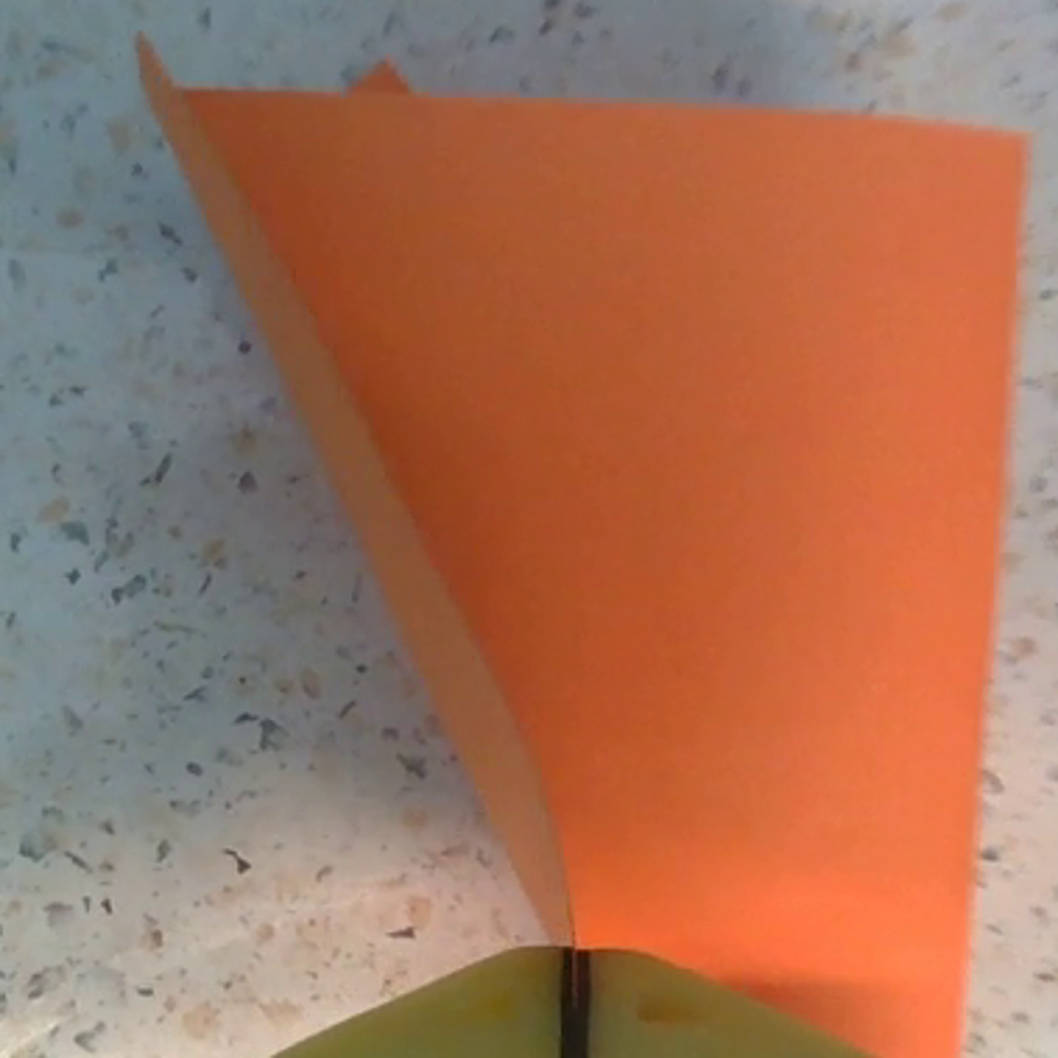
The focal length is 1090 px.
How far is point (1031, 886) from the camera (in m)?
0.156
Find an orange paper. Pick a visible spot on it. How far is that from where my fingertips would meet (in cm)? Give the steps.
Where the fingertips would meet: at (578, 1009), depth ≈ 9.3 cm
Orange paper: at (649, 375), depth ≈ 10.4 cm
Forward = object depth − fingertip depth = 10.4 − 9.3 = 1.1 cm
Right of the fingertips ≈ 0.7 cm
Down from the fingertips ≈ -5.7 cm
Distance = √(forward² + right² + down²) = √(1.1² + 0.7² + (-5.7)²) = 5.8 cm
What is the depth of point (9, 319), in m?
0.115
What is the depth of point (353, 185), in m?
0.101
